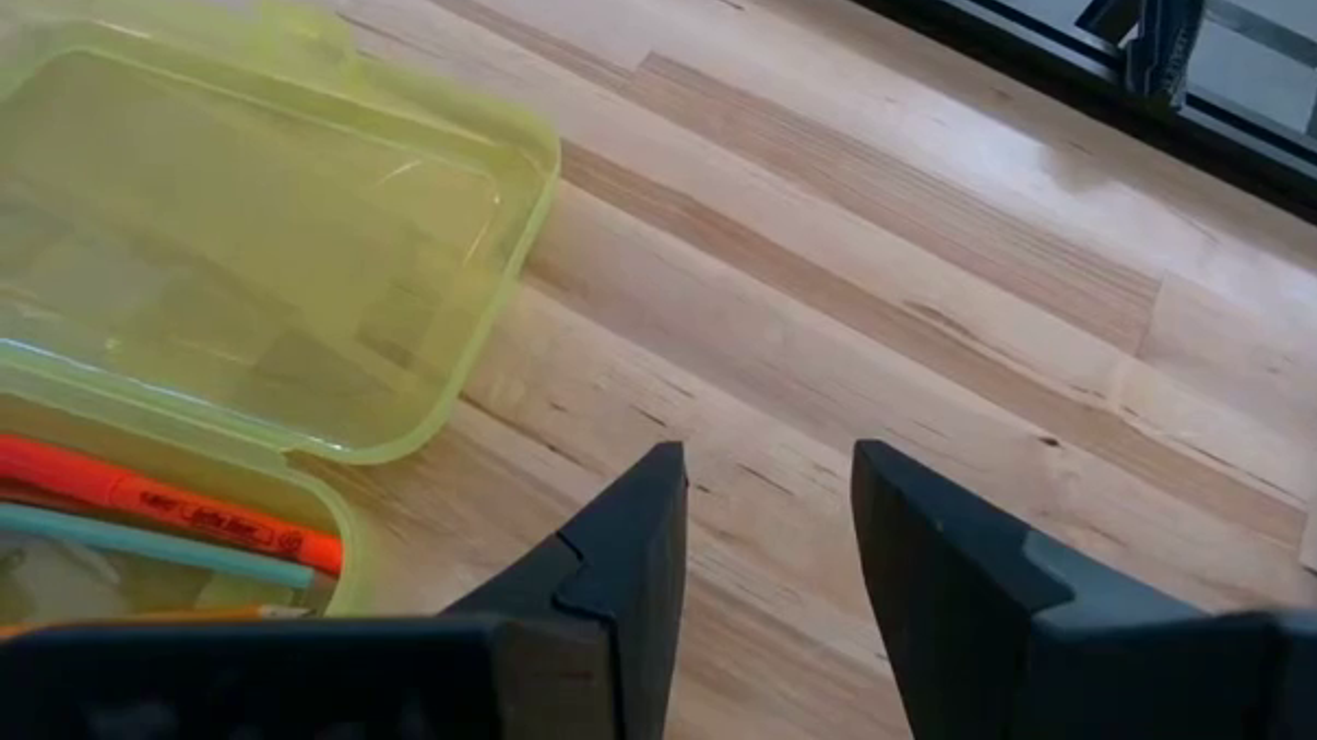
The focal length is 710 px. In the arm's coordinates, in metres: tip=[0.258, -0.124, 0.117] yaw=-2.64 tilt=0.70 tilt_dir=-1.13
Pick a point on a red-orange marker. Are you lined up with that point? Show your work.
Red-orange marker: at (188, 516)
Spot straight below the gripper: (726, 538)
Error right in the picture ≈ -0.165 m
Error up in the picture ≈ 0.004 m
Picture right, in the arm's axes = (cos(yaw), sin(yaw)) = (cos(-2.64), sin(-2.64)) = (-0.877, -0.481)
Picture up, in the arm's axes = (-sin(yaw), cos(yaw)) = (0.481, -0.877)
Move = error right * picture right + error up * picture up = -0.165 * (-0.877, -0.481) + 0.004 * (0.481, -0.877) = (0.147, 0.076) m
New position = tip + move = (0.258, -0.124) + (0.147, 0.076) = (0.405, -0.048) m
Distance to move = sqrt(0.147^2 + 0.076^2) = 0.165 m
Lined up (within 0.02 m)? 0.165 >= 0.02, so no
